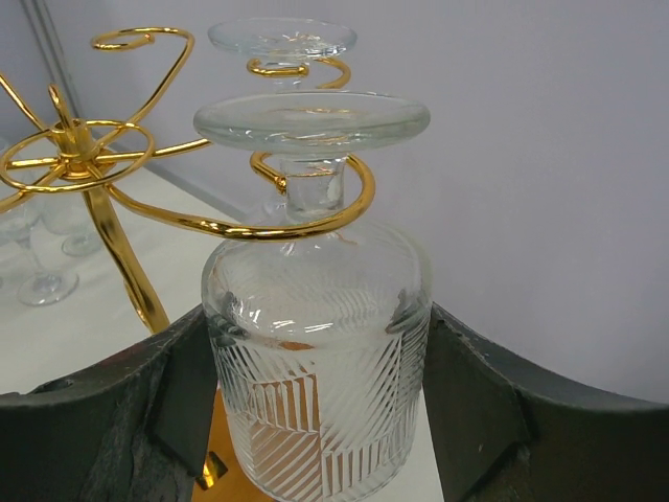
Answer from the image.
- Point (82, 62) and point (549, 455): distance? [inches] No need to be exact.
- 40 in.
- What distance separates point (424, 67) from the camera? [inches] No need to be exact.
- 15 in.
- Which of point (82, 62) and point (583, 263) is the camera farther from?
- Point (82, 62).
